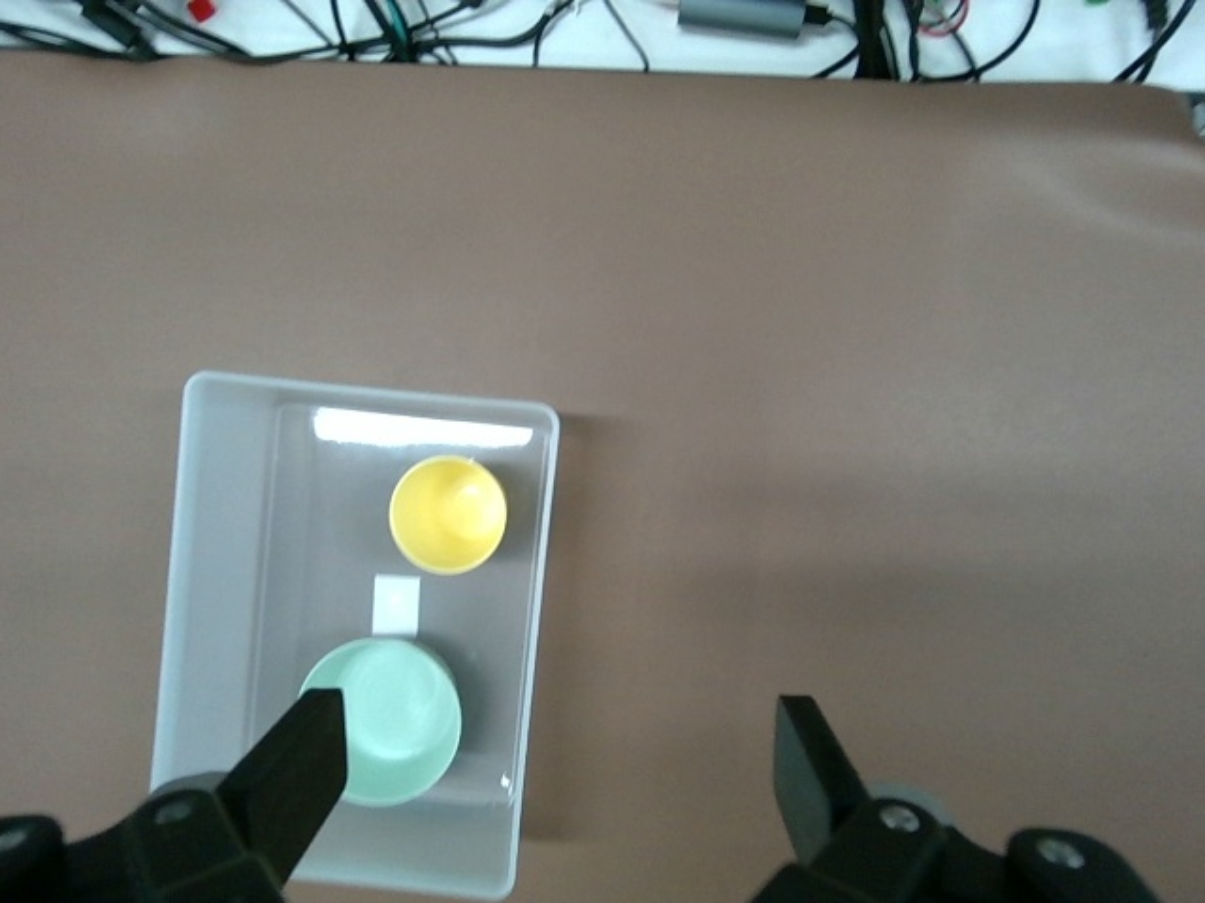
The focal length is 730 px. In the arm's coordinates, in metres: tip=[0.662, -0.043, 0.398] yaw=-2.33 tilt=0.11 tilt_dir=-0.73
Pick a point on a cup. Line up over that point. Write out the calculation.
Cup: pixel (400, 691)
Where the gripper would land: (598, 553)
Error right in the picture: about -0.156 m
Error up in the picture: about -0.105 m
Picture right, in the arm's axes = (cos(yaw), sin(yaw)) = (cos(-2.33), sin(-2.33)) = (-0.688, -0.725)
Picture up, in the arm's axes = (-sin(yaw), cos(yaw)) = (0.725, -0.688)
Move = error right * picture right + error up * picture up = -0.156 * (-0.688, -0.725) + (-0.105) * (0.725, -0.688) = (0.031, 0.185) m
Goal = tip + move = (0.662, -0.043) + (0.031, 0.185) = (0.693, 0.142) m
Distance to move = sqrt(0.031^2 + 0.185^2) = 0.188 m
Lined up to begin with (within 0.02 m)? 0.188 >= 0.02, so no
